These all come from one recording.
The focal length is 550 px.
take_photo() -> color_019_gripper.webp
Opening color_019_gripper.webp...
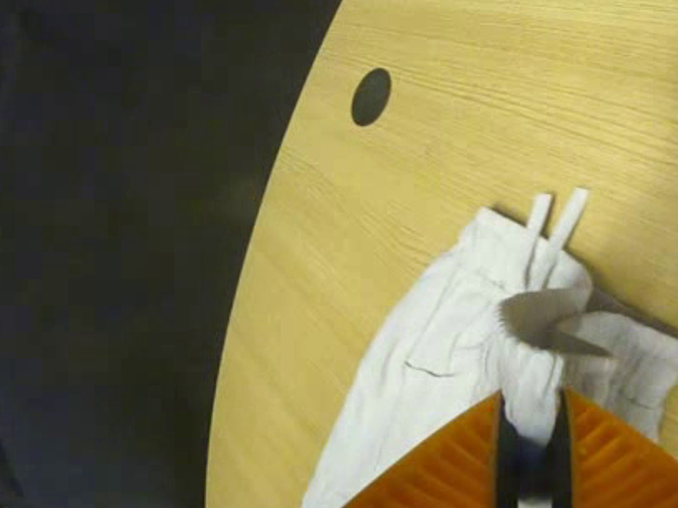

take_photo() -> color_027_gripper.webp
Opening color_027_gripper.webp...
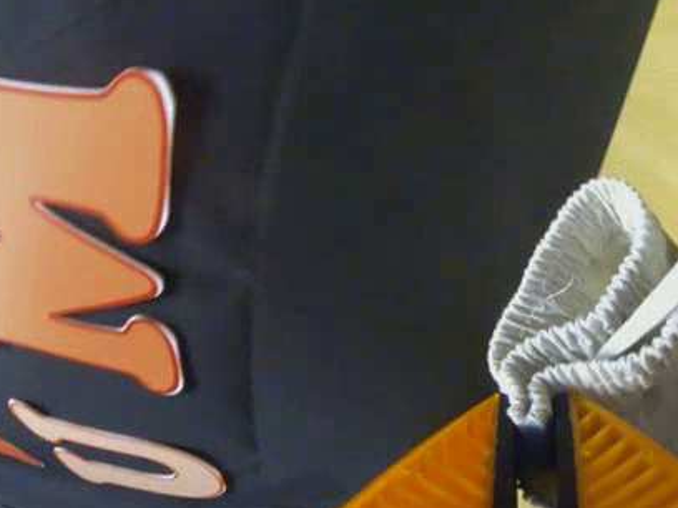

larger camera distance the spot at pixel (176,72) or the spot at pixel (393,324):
The spot at pixel (393,324)
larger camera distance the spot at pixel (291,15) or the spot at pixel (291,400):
The spot at pixel (291,400)
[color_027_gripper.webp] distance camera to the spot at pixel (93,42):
38.6 centimetres
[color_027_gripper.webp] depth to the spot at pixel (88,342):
57.9 centimetres
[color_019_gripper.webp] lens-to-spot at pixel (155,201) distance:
51.4 centimetres
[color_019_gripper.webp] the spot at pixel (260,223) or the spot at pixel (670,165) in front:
The spot at pixel (670,165)
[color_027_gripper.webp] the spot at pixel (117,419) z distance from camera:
67.1 centimetres
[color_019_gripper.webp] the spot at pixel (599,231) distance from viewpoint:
24.1 centimetres
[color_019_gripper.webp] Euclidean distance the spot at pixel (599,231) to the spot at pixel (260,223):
39.6 centimetres
